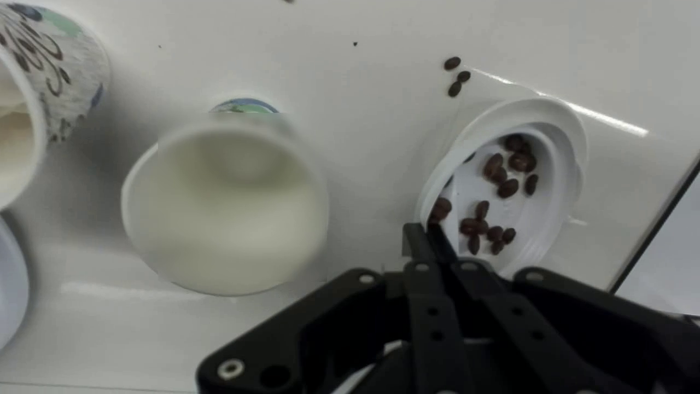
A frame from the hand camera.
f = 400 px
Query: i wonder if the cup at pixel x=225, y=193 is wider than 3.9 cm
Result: yes
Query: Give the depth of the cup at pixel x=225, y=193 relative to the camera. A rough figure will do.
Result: 27 cm
